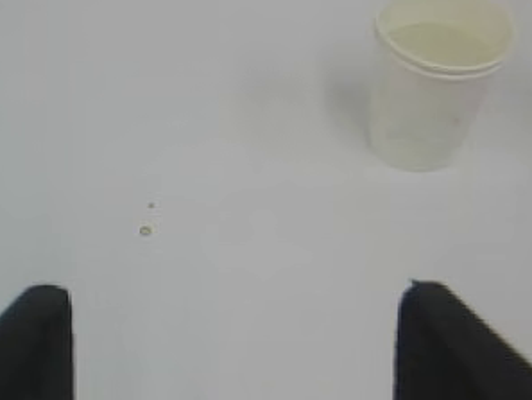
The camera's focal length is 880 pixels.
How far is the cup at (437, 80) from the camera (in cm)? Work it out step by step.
True span ~ 5.9 cm
Edges: (378, 50), (480, 102)
Span in the image = sqrt((480 - 378)**2 + (102 - 50)**2) = 114 px
Distance = focal length * true span / span in the image = 880 * 5.9 / 114 = 45.5 cm
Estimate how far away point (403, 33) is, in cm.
49.5
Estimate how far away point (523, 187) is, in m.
0.492
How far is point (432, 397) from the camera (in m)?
0.102
